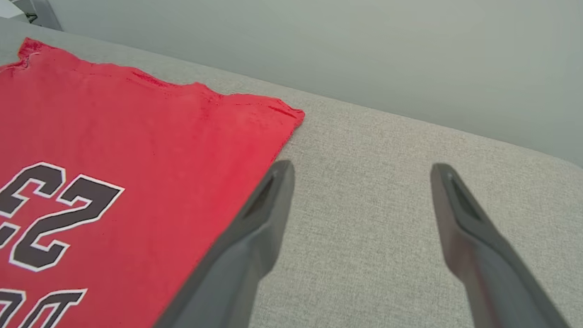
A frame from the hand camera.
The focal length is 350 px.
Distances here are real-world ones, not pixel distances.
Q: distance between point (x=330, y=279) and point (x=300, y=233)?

~4.4 centimeters

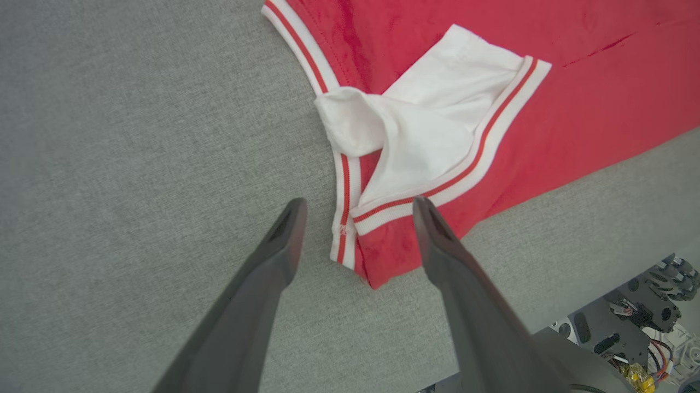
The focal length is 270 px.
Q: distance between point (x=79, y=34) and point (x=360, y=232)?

~19.4 centimeters

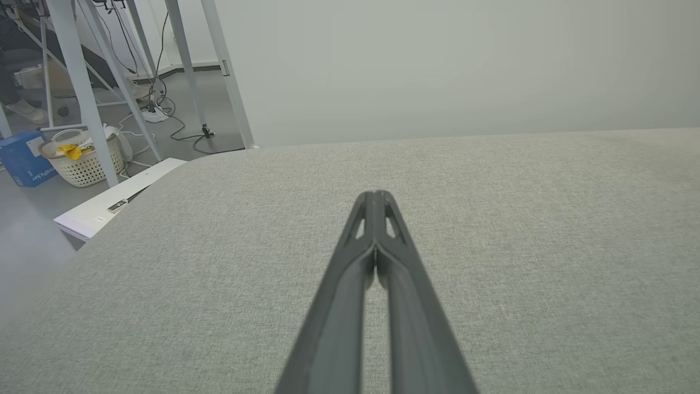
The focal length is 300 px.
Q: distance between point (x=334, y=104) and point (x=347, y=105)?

~2.8 centimeters

